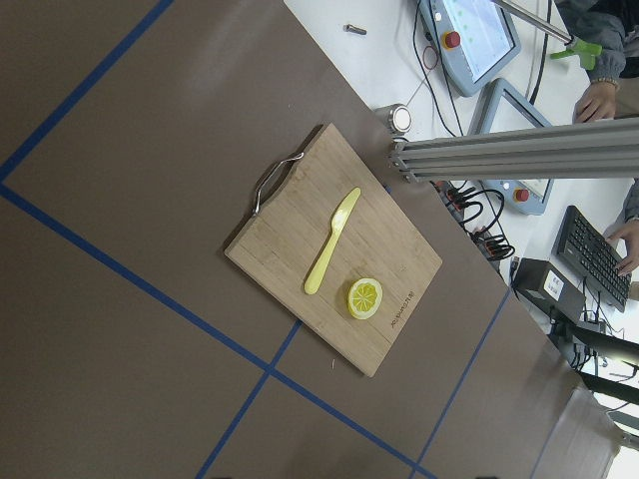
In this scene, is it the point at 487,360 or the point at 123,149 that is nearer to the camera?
the point at 123,149

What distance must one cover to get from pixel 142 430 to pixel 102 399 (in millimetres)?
66

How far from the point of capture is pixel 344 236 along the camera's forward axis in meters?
0.689

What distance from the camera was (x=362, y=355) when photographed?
28.98 inches

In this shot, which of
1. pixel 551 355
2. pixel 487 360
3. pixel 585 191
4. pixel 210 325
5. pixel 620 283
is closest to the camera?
pixel 210 325

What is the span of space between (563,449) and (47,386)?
3.866 ft

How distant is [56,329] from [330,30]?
61.1 centimetres

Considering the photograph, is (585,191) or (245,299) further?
(585,191)

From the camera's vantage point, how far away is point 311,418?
0.706 meters

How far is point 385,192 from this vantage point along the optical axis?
730 mm

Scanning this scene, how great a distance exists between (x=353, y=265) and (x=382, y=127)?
223 millimetres

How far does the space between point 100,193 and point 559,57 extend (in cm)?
111.6

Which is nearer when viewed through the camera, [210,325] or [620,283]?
[210,325]

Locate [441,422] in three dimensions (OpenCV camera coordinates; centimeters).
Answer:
(23.1, 34.3, 88.1)

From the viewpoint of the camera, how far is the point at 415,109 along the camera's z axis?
0.907m

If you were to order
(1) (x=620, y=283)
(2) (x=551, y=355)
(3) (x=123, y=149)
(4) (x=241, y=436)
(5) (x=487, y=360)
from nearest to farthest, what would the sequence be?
(3) (x=123, y=149), (4) (x=241, y=436), (5) (x=487, y=360), (2) (x=551, y=355), (1) (x=620, y=283)

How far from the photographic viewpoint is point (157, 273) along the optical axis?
1.822ft

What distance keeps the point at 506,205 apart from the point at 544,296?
244 mm

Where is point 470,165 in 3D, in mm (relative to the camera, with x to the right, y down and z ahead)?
(207, -106, 638)

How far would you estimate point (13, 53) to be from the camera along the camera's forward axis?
45.6 cm

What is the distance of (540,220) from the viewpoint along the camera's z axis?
118.8cm

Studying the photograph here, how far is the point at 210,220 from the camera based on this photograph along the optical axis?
0.587 meters

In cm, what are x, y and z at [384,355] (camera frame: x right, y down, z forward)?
(10.7, 18.7, 76.3)
